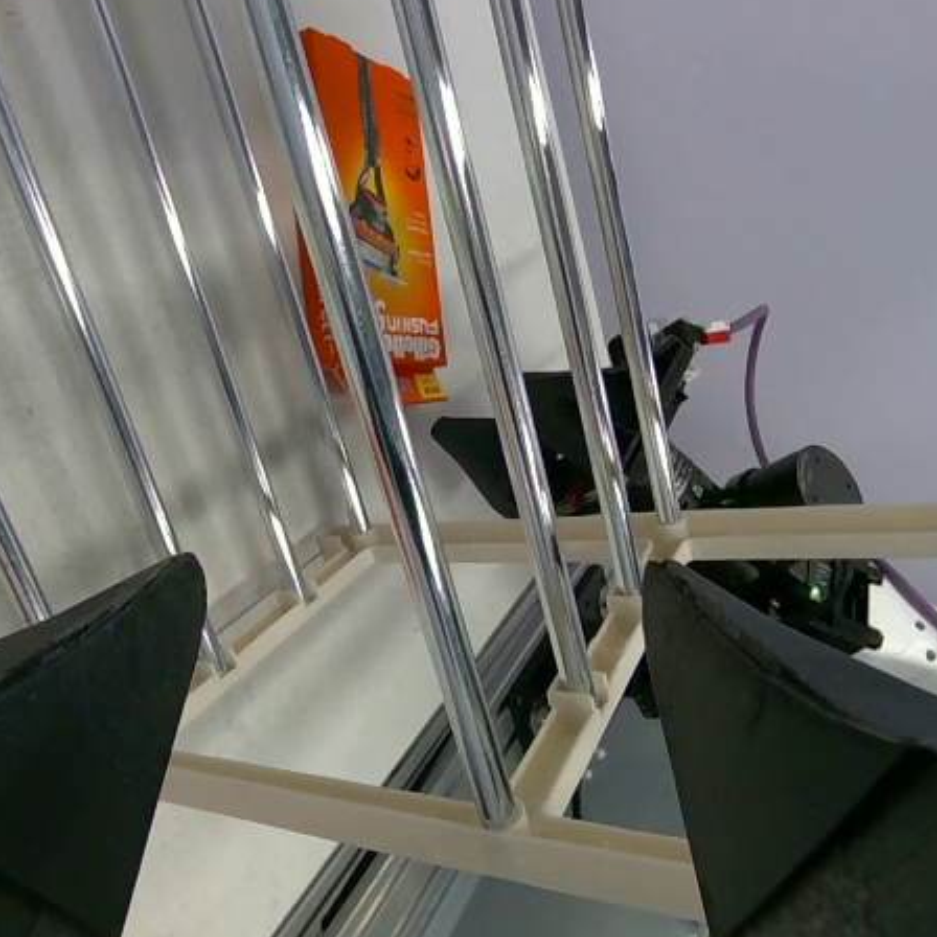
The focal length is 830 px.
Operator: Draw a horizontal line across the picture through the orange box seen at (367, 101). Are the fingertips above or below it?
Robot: below
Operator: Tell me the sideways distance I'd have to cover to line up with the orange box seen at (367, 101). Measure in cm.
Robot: 4.9 centimeters to the left
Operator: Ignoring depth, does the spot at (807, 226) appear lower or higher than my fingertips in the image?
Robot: higher
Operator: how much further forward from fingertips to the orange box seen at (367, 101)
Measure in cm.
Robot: 36.6 centimeters
